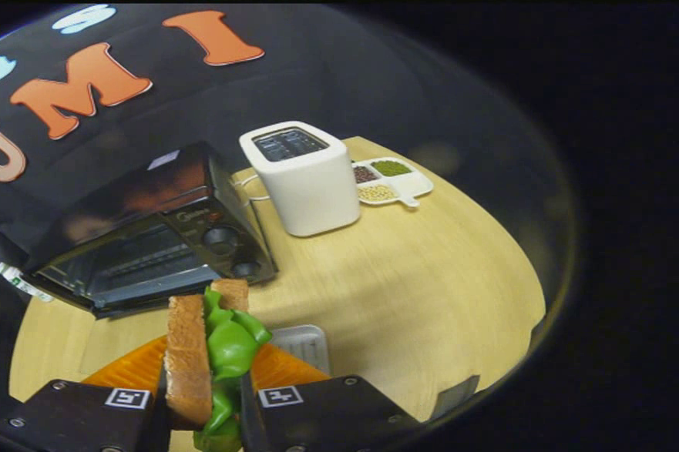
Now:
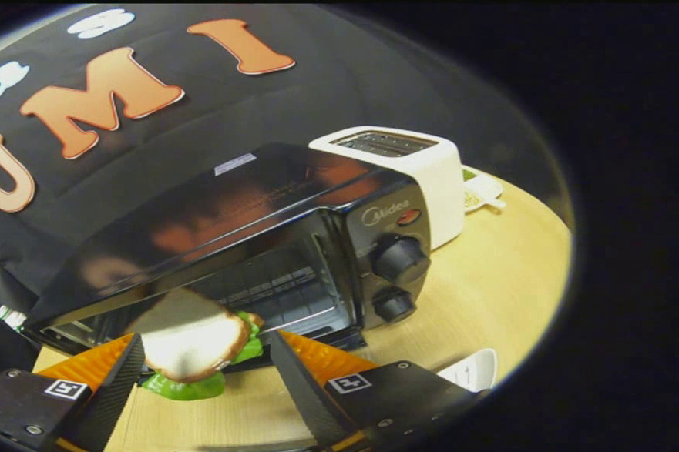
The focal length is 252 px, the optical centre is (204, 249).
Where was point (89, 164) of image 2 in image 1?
[72, 142]
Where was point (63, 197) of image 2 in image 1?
[51, 168]
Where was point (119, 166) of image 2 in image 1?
[97, 144]
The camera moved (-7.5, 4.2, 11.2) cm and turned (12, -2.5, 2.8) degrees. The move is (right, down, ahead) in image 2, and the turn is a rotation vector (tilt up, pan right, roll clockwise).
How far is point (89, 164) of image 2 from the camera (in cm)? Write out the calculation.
Match in image 1: (72, 142)
Lens distortion: too large to triangulate
Depth ≈ 53.9 cm
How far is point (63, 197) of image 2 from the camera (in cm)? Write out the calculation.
Match in image 1: (51, 168)
Lens distortion: too large to triangulate
Depth ≈ 60.4 cm
